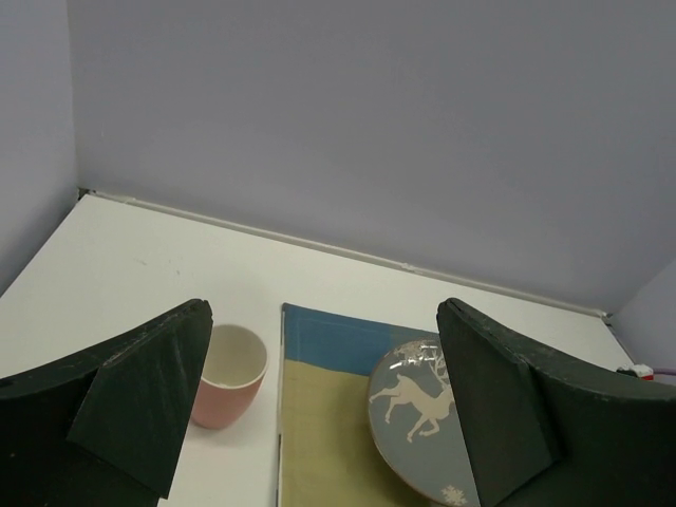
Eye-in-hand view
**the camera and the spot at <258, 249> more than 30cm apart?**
yep

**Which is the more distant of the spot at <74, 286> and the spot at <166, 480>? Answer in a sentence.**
Of the spot at <74, 286> and the spot at <166, 480>, the camera is farther from the spot at <74, 286>.

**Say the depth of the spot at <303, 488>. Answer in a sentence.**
The spot at <303, 488> has a depth from the camera of 44.0cm.

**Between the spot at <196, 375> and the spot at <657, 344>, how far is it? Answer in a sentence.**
The actual distance between the spot at <657, 344> and the spot at <196, 375> is close to 105.2cm.

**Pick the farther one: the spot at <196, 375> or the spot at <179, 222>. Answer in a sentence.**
Between the spot at <196, 375> and the spot at <179, 222>, the greater distance from the camera belongs to the spot at <179, 222>.

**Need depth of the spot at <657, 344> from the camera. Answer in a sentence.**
The spot at <657, 344> lies at roughly 88.0cm from the camera.

